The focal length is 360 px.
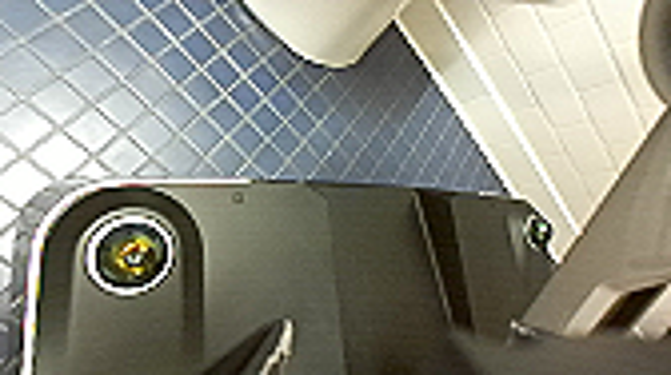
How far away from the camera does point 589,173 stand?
2.852ft

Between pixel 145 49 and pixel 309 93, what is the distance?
0.28m

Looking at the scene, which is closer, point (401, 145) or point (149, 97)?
point (149, 97)

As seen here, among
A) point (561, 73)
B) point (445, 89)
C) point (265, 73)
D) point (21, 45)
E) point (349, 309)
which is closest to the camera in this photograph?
point (349, 309)

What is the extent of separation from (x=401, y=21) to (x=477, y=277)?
0.65 m

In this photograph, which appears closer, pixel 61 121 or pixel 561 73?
pixel 61 121

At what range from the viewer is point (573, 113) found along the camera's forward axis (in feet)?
2.58

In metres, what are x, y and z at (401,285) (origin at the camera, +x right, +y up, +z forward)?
(0.083, -0.103, 0.421)

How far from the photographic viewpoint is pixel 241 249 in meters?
0.29

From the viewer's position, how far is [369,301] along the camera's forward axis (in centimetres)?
39.0

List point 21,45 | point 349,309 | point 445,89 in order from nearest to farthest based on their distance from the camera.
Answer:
point 349,309
point 21,45
point 445,89

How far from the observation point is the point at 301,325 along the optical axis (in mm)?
305

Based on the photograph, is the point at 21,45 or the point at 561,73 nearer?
the point at 21,45

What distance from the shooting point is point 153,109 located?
1.743 ft

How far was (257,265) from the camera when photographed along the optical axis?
299mm

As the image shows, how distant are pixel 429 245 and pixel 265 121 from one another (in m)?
0.35

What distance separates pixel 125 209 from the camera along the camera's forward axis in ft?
0.81

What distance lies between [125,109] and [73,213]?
33.3 cm

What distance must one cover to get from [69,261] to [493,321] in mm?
441

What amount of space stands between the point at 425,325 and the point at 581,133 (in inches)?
26.46

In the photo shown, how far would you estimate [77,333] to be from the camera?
0.22 meters

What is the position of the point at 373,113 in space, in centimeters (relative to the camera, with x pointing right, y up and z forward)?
(9.2, 18.0, 76.8)

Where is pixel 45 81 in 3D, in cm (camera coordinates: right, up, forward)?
(-37.3, 15.2, 46.6)
